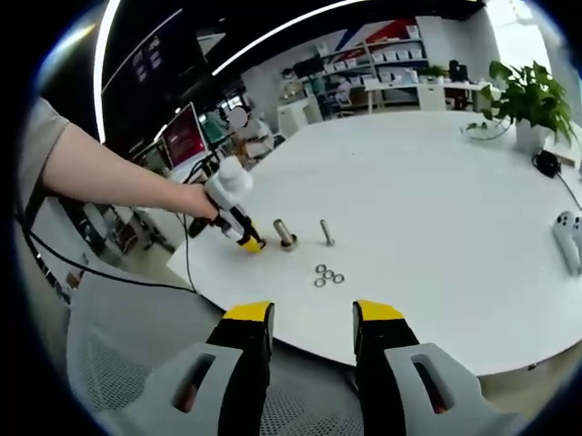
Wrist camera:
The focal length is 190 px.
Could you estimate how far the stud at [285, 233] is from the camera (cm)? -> Around 36.6cm.
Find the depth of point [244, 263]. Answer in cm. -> It's 40.0cm away.
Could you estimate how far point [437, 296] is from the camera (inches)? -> The camera is 8.1in from point [437, 296].
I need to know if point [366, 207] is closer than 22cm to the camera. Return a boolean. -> false
